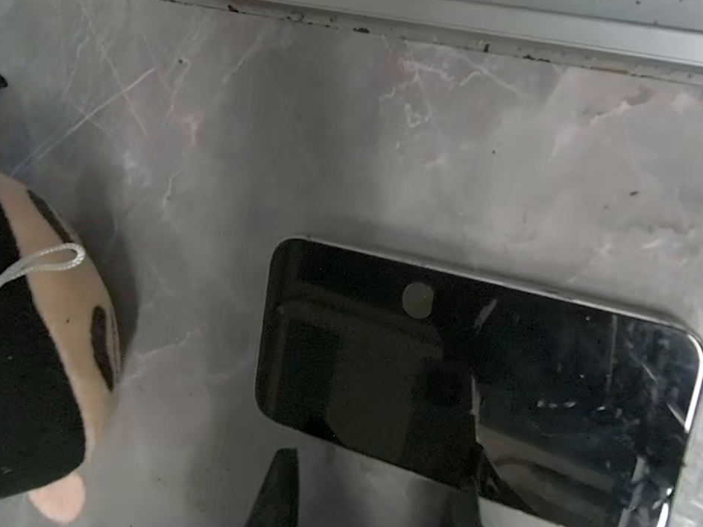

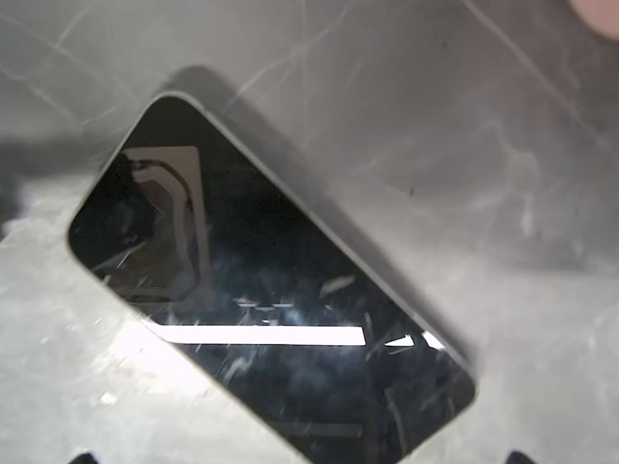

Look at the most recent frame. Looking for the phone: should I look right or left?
Left.
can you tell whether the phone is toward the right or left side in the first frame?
Right.
